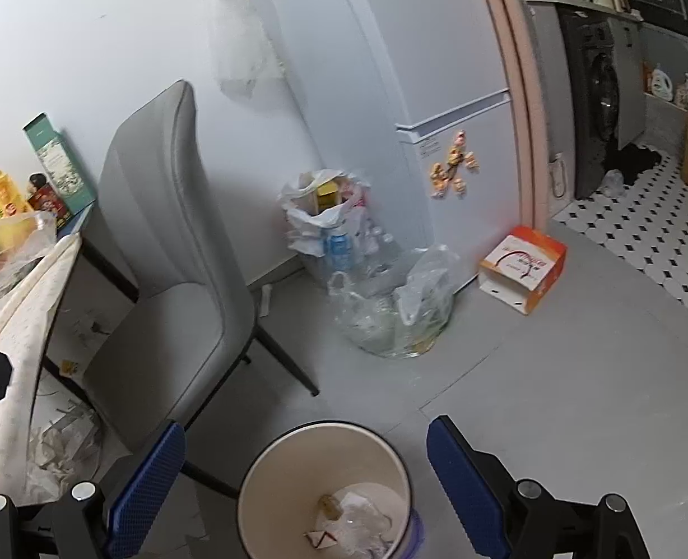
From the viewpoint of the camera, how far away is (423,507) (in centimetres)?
65.6

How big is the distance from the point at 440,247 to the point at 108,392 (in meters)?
0.87

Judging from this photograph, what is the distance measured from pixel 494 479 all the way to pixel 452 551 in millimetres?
747

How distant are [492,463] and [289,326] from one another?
3.875ft

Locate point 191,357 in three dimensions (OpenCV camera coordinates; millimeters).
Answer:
(-296, 149, 612)

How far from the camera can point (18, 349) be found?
0.881 ft

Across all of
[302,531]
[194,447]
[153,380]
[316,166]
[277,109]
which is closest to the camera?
[302,531]

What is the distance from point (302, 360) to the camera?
43.12 inches

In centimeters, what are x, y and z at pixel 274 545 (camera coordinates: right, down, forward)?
(-9.4, 39.3, 39.2)

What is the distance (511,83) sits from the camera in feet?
2.66

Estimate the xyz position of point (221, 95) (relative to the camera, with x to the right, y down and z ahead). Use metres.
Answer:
(-0.378, -0.621, 0.966)

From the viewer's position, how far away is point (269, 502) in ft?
1.45

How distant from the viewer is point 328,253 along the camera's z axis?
1016 mm

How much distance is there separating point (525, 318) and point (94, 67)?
1.54 m

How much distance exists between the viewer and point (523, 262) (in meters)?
0.98

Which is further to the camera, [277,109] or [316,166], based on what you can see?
[316,166]

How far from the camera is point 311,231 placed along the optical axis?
3.406 feet

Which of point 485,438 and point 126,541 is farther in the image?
point 485,438

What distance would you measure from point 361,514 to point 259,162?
1.10m

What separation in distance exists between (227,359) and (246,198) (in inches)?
28.33

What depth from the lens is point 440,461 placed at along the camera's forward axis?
0.317 feet

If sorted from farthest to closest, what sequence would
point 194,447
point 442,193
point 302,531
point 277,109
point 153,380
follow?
point 277,109 → point 194,447 → point 442,193 → point 153,380 → point 302,531

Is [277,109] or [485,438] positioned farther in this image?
[277,109]
